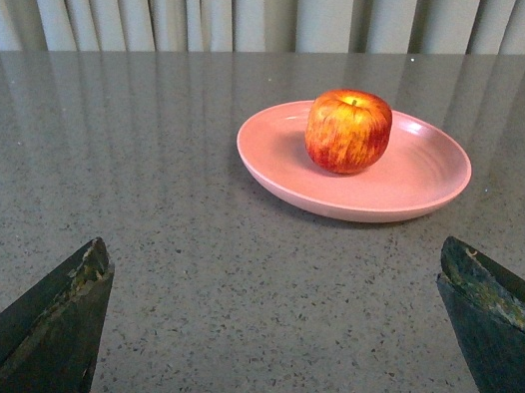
| object width the apple | 2.6 inches |
